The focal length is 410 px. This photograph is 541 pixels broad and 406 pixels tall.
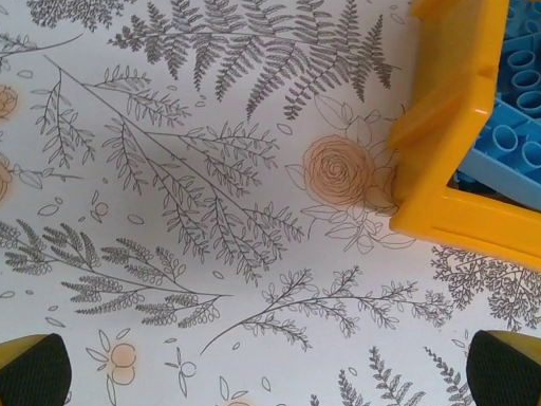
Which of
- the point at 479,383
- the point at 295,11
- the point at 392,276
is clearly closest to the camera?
the point at 479,383

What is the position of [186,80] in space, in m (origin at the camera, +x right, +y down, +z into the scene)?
(-0.045, -0.065, 0.216)

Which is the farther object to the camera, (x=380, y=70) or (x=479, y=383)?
(x=380, y=70)

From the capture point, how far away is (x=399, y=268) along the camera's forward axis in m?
0.22

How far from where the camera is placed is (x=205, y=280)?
0.20 meters

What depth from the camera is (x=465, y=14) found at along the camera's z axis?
188mm

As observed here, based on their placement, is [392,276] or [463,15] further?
[392,276]

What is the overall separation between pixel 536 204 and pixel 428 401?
108 millimetres

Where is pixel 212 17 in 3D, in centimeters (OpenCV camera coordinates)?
(-3.2, -10.4, 22.8)

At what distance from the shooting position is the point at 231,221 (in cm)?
20.4

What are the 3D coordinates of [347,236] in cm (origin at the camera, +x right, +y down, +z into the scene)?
(4.0, 1.7, 21.5)

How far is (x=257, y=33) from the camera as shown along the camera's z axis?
231 mm

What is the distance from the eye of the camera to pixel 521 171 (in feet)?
0.62

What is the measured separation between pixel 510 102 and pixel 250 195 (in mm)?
146

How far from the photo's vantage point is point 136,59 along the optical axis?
0.700ft

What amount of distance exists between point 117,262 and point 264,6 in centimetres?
16.3

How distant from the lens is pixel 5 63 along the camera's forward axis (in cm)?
19.9

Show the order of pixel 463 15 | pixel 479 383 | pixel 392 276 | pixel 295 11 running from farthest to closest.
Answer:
pixel 295 11, pixel 392 276, pixel 463 15, pixel 479 383

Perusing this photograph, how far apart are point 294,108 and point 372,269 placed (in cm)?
9.5

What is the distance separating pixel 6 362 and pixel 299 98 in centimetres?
18.7

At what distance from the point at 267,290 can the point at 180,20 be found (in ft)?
0.50

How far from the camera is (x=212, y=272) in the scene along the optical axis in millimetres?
197

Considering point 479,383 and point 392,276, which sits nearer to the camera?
point 479,383
